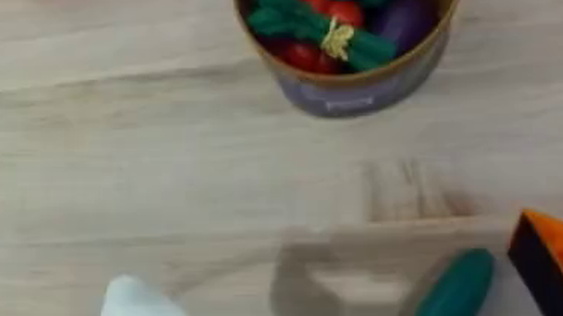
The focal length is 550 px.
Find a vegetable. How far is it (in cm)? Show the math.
Pixel: (405, 21)
Edges: (388, 40), (429, 0)
Span in the image = sqrt((429 - 388)^2 + (40 - 0)^2) = 57 px
Actual span: about 4.0 cm
Distance from the camera = focal length * actual span / span in the image = 550 * 4.0 / 57 = 38.6 cm
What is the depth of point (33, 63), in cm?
52.3
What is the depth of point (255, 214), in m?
0.441
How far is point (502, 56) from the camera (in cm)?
42.6
